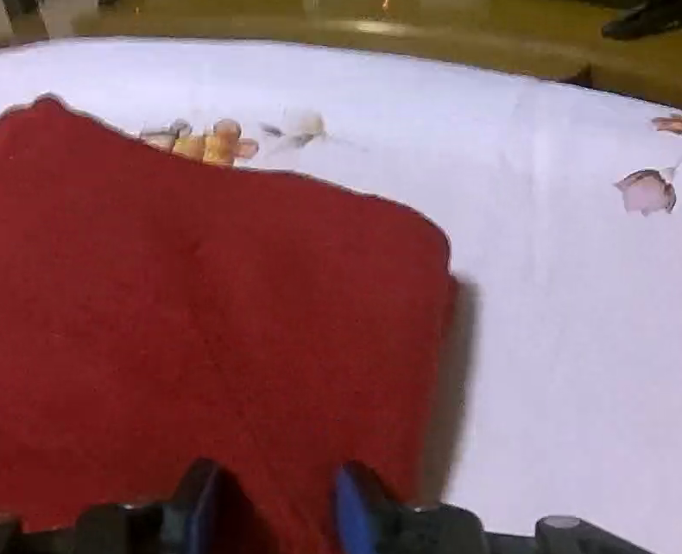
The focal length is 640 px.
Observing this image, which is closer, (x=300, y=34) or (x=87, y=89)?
(x=87, y=89)

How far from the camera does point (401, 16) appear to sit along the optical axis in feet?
2.436

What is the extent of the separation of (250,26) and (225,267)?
69.2 centimetres

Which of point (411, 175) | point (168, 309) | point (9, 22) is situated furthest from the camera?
point (9, 22)

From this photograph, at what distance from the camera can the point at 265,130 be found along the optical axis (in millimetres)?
339

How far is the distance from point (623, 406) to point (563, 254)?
75 millimetres

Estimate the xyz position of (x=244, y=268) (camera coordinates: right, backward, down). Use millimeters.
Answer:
(-30, -198, -3)

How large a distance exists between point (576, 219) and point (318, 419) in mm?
162

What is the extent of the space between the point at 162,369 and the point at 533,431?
11.2cm

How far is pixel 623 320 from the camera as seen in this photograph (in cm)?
22.0

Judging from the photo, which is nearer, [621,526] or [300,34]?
[621,526]

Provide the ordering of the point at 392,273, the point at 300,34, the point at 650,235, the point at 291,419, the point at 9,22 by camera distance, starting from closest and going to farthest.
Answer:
the point at 291,419 → the point at 392,273 → the point at 650,235 → the point at 300,34 → the point at 9,22

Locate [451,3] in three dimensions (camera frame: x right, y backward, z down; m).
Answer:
(0.142, -0.752, -0.343)

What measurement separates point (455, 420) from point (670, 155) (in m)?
0.202

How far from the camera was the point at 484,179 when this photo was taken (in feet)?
0.955

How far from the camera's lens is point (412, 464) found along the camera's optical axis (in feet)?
0.510

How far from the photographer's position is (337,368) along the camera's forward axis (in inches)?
7.14

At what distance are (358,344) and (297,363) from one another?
0.84 inches

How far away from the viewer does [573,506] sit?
0.558 feet

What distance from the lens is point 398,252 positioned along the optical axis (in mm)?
217

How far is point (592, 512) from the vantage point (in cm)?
16.8

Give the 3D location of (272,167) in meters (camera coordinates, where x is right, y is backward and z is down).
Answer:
(-0.033, -0.312, -0.054)

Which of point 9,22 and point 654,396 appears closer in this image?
point 654,396
